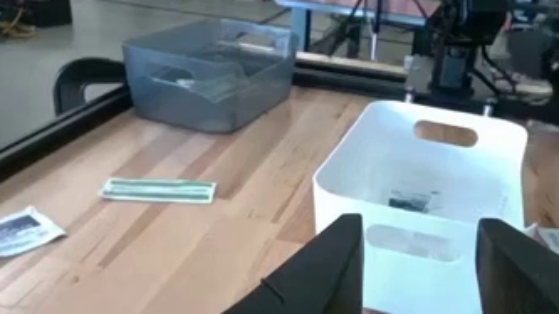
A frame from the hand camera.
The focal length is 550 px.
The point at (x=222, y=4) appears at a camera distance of 439.6 centimeters.
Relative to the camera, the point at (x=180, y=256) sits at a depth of 40.5 centimeters.
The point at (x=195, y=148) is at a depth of 57.4 centimeters.
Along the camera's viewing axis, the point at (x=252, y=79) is 61.5 centimeters out.
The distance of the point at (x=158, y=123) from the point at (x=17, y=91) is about 293.0 centimeters.
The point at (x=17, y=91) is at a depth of 324.8 centimeters.
